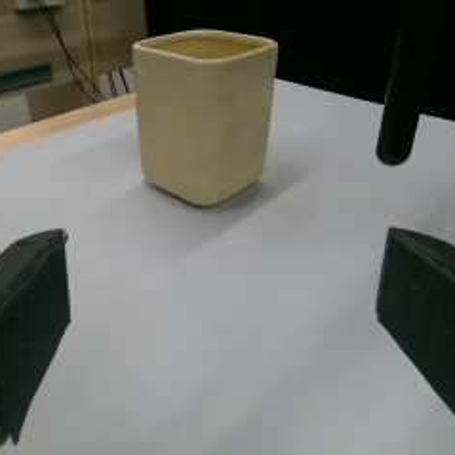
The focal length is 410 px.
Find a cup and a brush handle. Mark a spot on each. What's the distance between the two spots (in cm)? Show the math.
Cup: pixel (208, 115), depth ≈ 26.5 cm
Brush handle: pixel (396, 105), depth ≈ 19.1 cm
Difference across the image ≈ 8.4 cm
Depth difference = 26.5 - 19.1 = 7.4 cm
Total distance = √(difference across the image² + depth difference²) = √(8.4² + 7.4²) = 11.2 cm
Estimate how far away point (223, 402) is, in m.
0.18
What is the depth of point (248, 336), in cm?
21.6
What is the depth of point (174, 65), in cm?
26.0
